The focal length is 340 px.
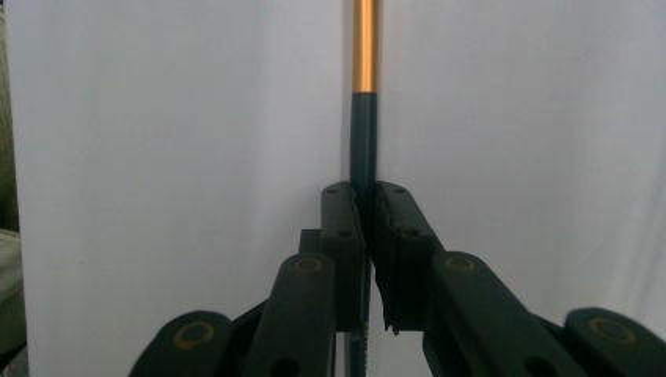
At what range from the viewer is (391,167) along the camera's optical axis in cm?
10.7

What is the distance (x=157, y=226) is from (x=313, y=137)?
0.197 feet

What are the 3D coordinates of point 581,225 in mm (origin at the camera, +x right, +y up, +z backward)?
(81, -12, -109)

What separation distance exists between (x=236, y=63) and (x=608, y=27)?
11.0 centimetres

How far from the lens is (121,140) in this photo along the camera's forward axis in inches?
4.26

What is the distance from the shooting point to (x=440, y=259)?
2.67 inches

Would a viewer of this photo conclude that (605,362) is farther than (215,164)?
No

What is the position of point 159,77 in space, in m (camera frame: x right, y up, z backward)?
(-0.053, 0.034, -0.104)

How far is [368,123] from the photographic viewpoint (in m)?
0.10

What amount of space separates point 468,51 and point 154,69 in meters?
0.10

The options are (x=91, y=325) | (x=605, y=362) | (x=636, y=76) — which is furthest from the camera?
(x=91, y=325)

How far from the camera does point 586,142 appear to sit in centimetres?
10.5

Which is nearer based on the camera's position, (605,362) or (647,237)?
(605,362)

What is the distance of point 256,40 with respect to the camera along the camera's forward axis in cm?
10.2

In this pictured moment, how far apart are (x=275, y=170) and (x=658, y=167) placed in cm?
12.0

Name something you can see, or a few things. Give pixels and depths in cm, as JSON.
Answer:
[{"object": "brush", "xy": [363, 148], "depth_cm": 9.7}]

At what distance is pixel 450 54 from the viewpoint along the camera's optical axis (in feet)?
0.33

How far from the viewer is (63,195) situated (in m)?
0.11
